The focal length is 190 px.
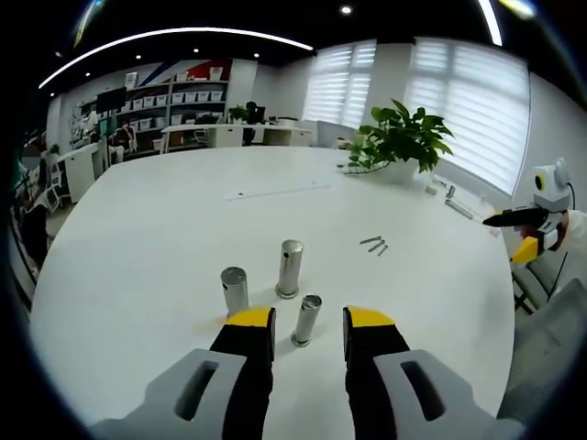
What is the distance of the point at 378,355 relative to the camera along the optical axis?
62 mm

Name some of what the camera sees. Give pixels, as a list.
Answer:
- ceiling [275, 14]
- curved light strip [174, 31]

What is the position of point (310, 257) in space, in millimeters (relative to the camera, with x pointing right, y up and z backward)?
(7, -46, -266)

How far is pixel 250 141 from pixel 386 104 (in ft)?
8.465

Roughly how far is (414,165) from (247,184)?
0.642m

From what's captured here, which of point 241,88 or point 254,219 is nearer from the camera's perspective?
point 254,219

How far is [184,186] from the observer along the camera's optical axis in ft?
1.307

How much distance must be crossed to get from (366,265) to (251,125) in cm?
331.9

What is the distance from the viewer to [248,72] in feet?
12.871

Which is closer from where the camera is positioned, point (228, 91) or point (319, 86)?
point (319, 86)

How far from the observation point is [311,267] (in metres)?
0.248

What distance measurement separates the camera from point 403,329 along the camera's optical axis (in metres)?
0.174

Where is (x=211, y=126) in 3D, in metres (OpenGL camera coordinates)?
(-1.351, 1.386, -2.299)

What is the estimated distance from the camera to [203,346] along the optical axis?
0.423 feet

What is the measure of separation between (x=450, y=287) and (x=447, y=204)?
0.600m

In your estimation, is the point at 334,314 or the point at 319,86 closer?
the point at 334,314

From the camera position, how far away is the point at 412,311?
19.8cm

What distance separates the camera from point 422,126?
2.094 feet
